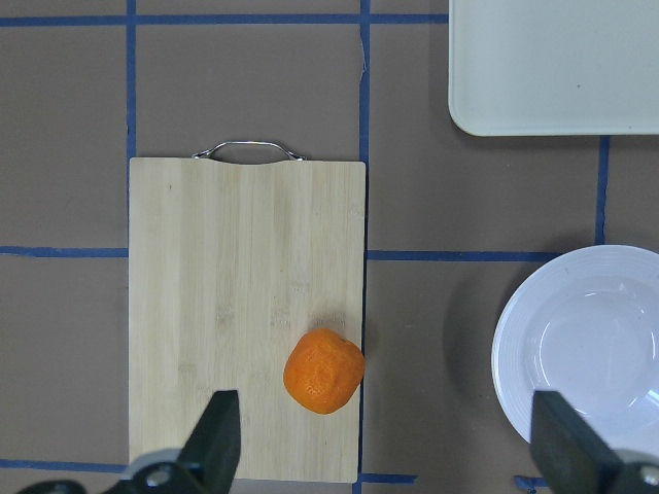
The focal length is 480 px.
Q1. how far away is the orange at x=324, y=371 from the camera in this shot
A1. The camera is separated from the orange at x=324, y=371 by 16.8 inches.

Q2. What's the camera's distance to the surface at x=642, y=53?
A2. The range from the camera to the surface at x=642, y=53 is 18.4 inches.

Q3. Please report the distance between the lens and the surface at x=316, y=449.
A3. In this image, the depth of the surface at x=316, y=449 is roughly 19.6 inches.

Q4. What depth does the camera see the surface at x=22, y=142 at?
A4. The scene depth at the surface at x=22, y=142 is 19.6 inches.

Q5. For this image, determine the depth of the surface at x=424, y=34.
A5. In camera coordinates, the surface at x=424, y=34 has a depth of 18.8 inches.

